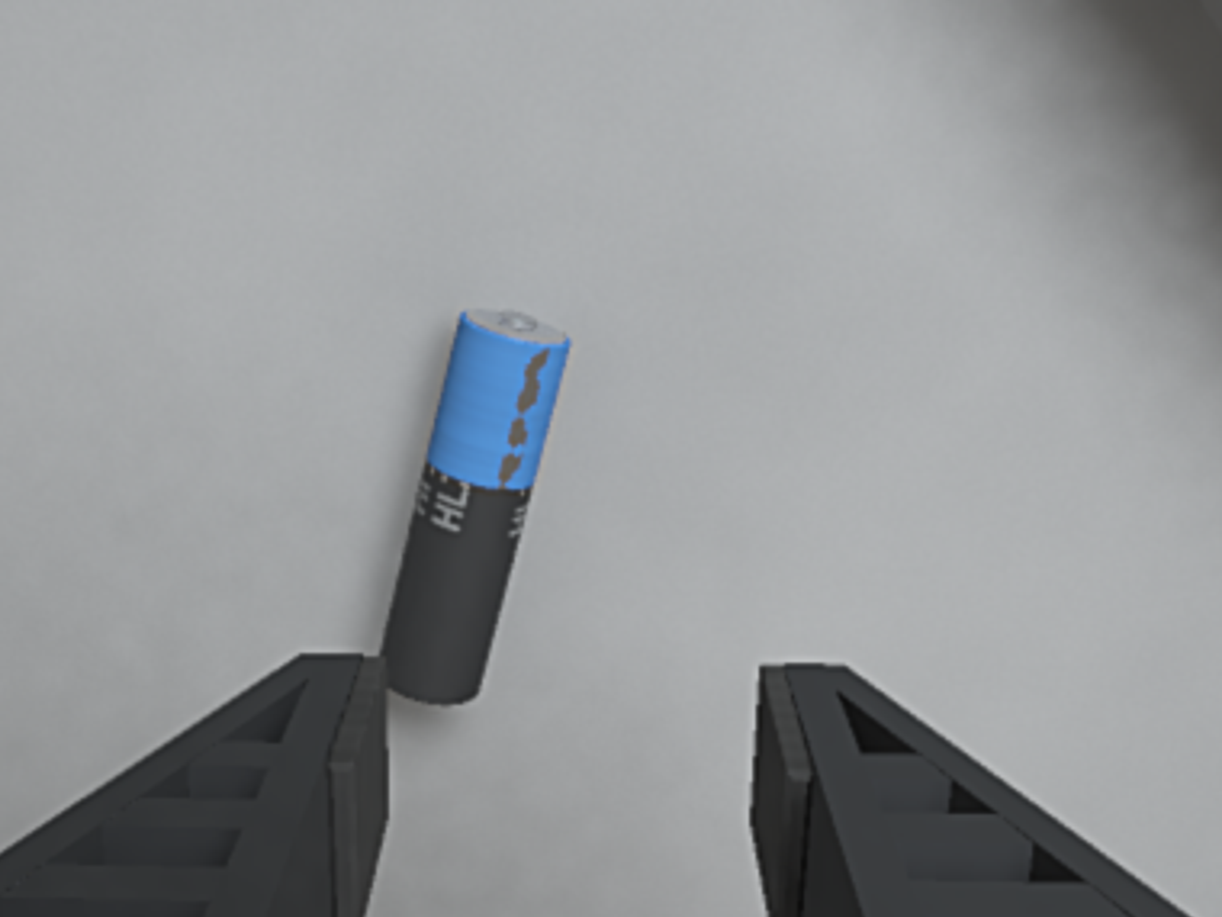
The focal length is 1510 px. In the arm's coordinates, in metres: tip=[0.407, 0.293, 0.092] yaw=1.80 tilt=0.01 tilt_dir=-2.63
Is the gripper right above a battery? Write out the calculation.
Battery: pixel (471, 503)
Where the gripper would land: (580, 443)
Gap right in the picture ≈ -0.013 m
Gap up in the picture ≈ -0.004 m
Picture right, in the arm's axes = (cos(yaw), sin(yaw)) = (cos(1.80), sin(1.80)) = (-0.227, 0.974)
Picture up, in the arm's axes = (-sin(yaw), cos(yaw)) = (-0.974, -0.227)
Move = gap right × picture right + gap up × picture up = -0.013 × (-0.227, 0.974) + (-0.004) × (-0.974, -0.227) = (0.007, -0.012) m
Target = tip + move = (0.407, 0.293) + (0.007, -0.012) = (0.414, 0.281) m
Length of the move = √(0.007² + (-0.012)²) = 0.014 m
Lined up (within 0.02 m)? 0.014 < 0.02, so yes
